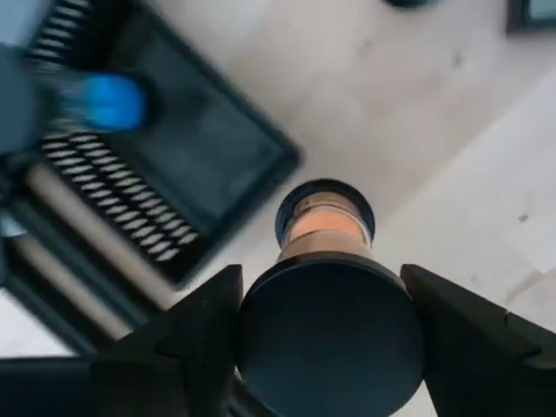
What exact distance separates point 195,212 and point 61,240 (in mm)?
100

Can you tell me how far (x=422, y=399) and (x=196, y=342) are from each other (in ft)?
0.845

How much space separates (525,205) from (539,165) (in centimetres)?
2.4

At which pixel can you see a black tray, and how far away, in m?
(184,162), 0.252 m

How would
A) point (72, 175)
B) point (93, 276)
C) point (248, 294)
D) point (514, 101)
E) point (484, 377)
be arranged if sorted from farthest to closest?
1. point (93, 276)
2. point (72, 175)
3. point (514, 101)
4. point (248, 294)
5. point (484, 377)

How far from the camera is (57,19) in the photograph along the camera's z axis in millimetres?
209

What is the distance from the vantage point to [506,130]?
20.7cm

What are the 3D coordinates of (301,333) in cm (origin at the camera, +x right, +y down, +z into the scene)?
(0.5, 2.8, 8.4)

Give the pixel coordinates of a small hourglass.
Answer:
(326,226)

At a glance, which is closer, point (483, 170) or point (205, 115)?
point (483, 170)

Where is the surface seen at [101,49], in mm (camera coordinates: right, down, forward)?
(-112, -101, 239)

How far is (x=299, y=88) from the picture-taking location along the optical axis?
0.733ft

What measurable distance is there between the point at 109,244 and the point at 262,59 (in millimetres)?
175

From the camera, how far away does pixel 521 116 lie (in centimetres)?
20.4

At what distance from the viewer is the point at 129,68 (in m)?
0.242

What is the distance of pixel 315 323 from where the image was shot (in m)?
0.083

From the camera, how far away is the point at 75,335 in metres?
0.289

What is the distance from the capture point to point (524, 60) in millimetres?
197

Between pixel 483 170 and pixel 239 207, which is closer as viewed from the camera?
pixel 483 170
